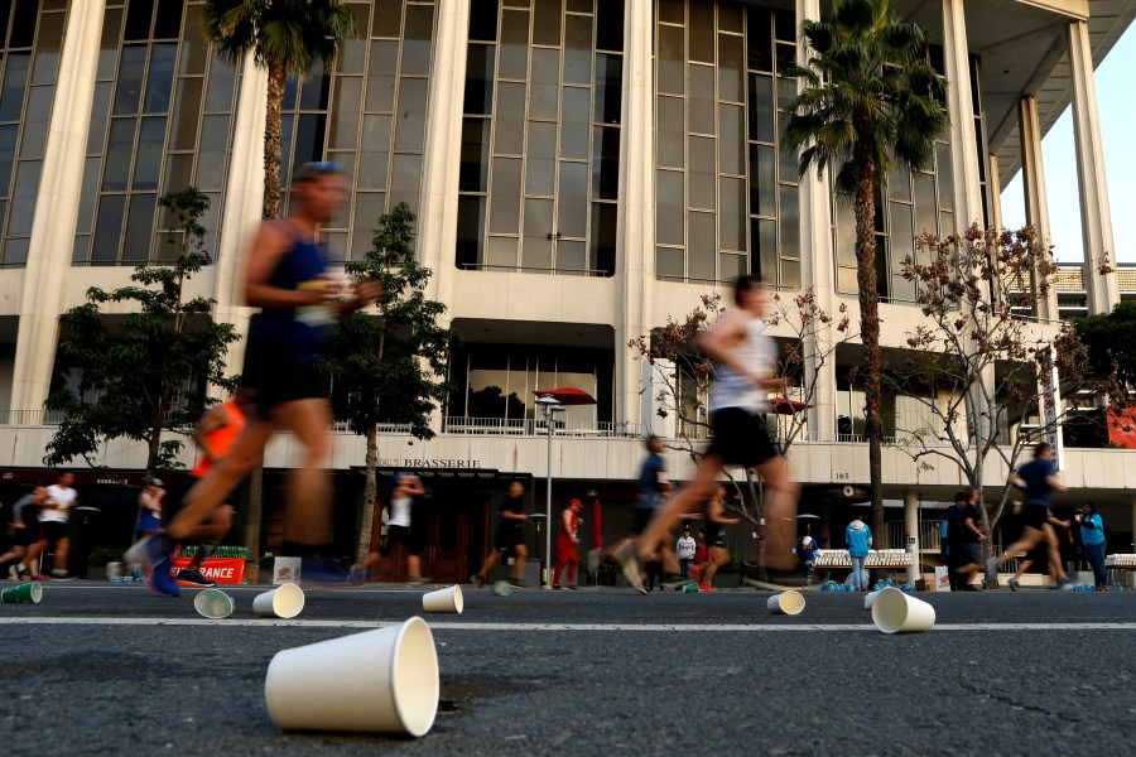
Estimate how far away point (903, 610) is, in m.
5.79
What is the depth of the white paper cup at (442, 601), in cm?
777.0
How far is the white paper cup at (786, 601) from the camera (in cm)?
812.5
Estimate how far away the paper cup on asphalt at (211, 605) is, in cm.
686.7
